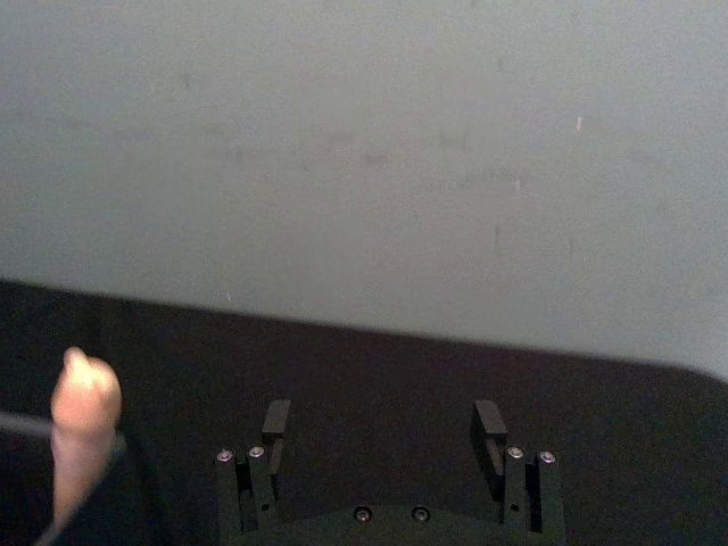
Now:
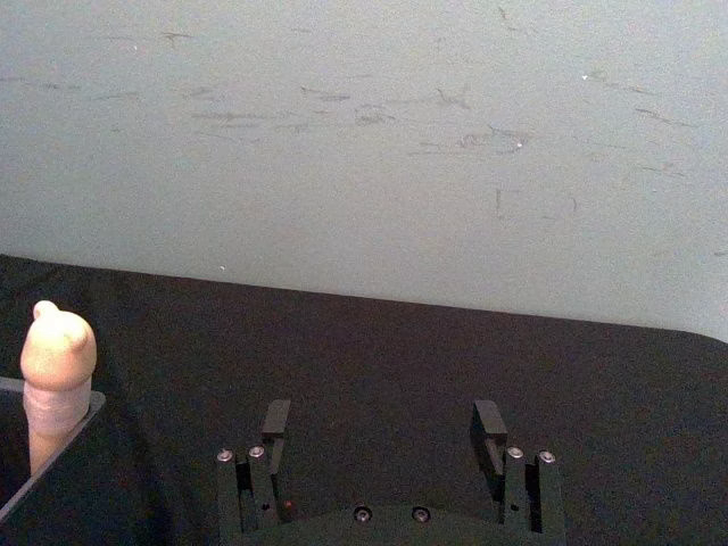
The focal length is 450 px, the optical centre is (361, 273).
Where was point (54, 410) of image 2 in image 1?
[82, 457]
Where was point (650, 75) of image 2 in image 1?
[640, 122]
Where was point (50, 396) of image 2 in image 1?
[80, 445]
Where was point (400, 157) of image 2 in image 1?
[403, 194]
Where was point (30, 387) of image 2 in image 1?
[60, 435]
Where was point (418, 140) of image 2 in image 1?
[419, 178]
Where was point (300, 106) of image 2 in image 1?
[307, 144]
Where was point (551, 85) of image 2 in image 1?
[547, 130]
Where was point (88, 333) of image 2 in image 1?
[114, 384]
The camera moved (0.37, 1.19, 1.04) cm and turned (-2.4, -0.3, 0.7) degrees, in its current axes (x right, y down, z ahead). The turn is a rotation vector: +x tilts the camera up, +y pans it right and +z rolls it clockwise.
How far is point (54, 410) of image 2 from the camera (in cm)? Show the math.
In image 1: (82, 457)
Lens distortion: small
Without the rotation = (82, 457) rotated by (2.4, 0.3, -0.7) degrees = (92, 438)
Parallax in x = 92 - 54 = 38 px
Pixels from centre = 92 - 361 = -269 px
Depth = (focal length * move right - pixels from centre * move ahead) / parallax = (450 * 0.37 - (-269) * 1.04) / 38 = (166.5 - (-279.76)) / 38 = 446.26 / 38 = 11.7 cm
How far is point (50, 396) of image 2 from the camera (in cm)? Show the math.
In image 1: (80, 445)
Lens distortion: small
Without the rotation = (80, 445) rotated by (2.4, 0.3, -0.7) degrees = (89, 427)
Parallax in x = 89 - 50 = 39 px
Pixels from centre = 89 - 361 = -272 px
Depth = (focal length * move right - pixels from centre * move ahead) / parallax = (450 * 0.37 - (-272) * 1.04) / 39 = (166.5 - (-282.88)) / 39 = 449.38 / 39 = 11.5 cm
